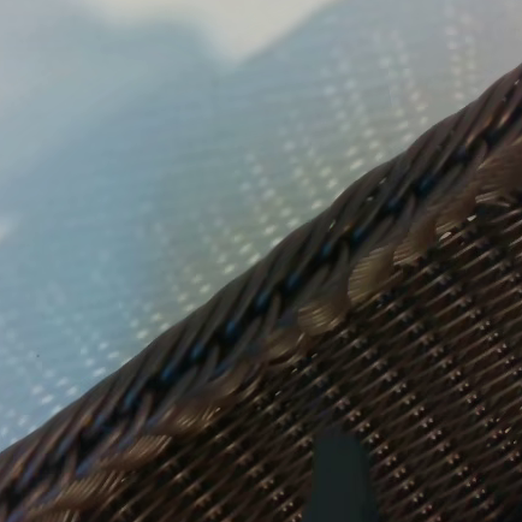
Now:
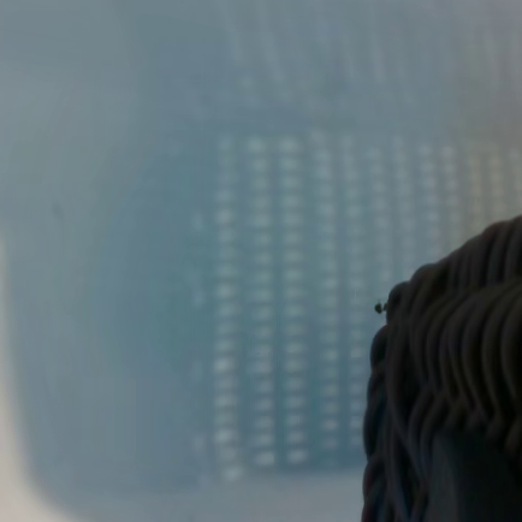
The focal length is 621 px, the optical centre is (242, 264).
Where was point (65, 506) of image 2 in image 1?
out of view
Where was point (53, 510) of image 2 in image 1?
out of view
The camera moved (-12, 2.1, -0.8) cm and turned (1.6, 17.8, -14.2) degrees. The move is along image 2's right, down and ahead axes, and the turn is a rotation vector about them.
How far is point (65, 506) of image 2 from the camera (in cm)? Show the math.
Same point in image 1: out of view, so can't triangulate
Estimated depth ≈ 17.8 cm
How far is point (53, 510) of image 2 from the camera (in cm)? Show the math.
Same point in image 1: out of view, so can't triangulate
Estimated depth ≈ 17.6 cm
